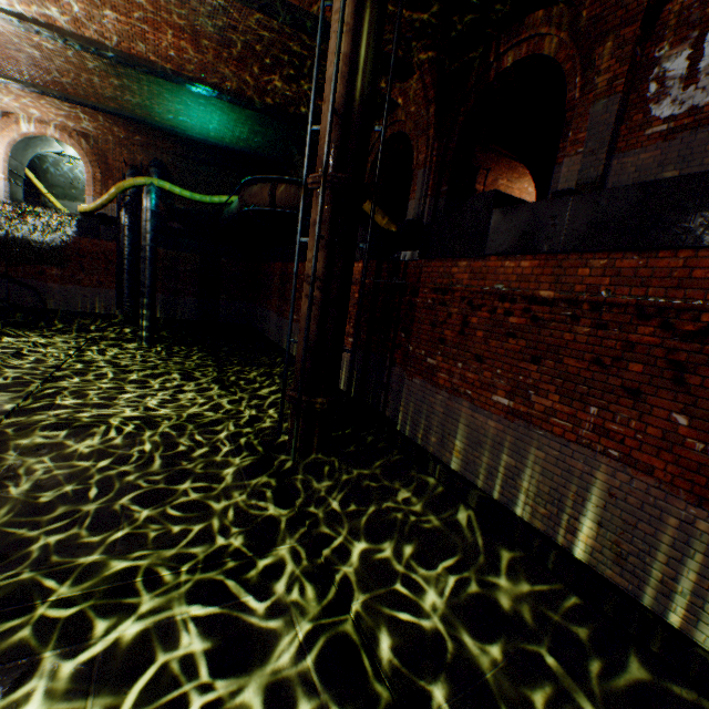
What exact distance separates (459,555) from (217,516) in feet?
12.3

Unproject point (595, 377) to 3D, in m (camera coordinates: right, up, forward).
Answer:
(2.80, -0.26, 4.11)

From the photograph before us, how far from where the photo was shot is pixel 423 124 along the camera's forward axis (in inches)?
398

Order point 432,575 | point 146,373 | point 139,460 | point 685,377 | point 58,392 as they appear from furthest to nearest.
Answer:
point 146,373
point 58,392
point 139,460
point 432,575
point 685,377

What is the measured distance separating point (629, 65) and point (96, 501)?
11133 mm

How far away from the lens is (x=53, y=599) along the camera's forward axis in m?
3.83

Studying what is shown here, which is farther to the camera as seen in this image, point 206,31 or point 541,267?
point 206,31

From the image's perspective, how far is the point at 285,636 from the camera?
387 cm

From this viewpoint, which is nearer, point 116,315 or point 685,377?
point 685,377

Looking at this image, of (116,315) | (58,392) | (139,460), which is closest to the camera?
(139,460)

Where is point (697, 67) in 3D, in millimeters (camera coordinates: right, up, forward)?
(4976, 4172, 5145)

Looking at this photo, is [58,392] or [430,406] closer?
[430,406]

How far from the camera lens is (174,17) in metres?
9.13

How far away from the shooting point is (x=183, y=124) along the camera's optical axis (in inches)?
599

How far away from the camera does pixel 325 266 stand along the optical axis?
22.4ft

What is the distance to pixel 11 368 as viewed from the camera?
33.4ft

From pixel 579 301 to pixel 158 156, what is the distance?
2254 cm

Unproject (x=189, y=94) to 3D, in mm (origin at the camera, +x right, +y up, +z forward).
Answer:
(-6051, 9555, 13039)

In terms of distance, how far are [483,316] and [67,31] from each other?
13623mm

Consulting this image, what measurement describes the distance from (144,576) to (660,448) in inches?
232

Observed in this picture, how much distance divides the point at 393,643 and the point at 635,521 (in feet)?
9.32

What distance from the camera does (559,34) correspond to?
6.89 meters

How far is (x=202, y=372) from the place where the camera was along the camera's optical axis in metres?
13.1
